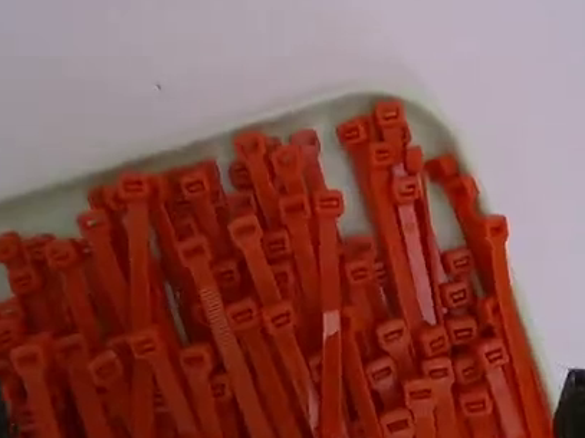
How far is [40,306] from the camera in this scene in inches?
6.89

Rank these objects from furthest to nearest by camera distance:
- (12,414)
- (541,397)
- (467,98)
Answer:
1. (467,98)
2. (541,397)
3. (12,414)

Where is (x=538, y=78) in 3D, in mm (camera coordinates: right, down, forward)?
(90, -52, 204)

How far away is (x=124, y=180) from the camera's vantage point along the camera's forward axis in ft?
0.55

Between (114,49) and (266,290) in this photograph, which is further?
(114,49)

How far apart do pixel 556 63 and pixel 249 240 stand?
132 mm

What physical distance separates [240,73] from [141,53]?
36mm

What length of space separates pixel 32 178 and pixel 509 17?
0.588 ft

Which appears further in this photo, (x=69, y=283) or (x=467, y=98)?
(x=467, y=98)

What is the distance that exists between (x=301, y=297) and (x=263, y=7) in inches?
4.12

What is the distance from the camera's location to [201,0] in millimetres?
199

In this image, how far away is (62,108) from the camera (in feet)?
0.62

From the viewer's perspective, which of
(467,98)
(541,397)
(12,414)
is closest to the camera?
(12,414)

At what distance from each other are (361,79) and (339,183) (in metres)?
0.04

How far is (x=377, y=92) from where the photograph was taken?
18.5 centimetres

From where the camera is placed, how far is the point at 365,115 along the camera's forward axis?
0.617 feet

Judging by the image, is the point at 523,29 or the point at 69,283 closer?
the point at 69,283

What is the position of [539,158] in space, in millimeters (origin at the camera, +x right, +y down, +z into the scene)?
(88, -22, 201)

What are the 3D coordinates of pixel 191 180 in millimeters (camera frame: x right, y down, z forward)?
(-32, -12, 176)

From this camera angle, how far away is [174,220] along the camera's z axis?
178 millimetres

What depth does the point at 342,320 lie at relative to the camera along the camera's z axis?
170mm

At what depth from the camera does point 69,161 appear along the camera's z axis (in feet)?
0.62

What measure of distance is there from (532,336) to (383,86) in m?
0.09
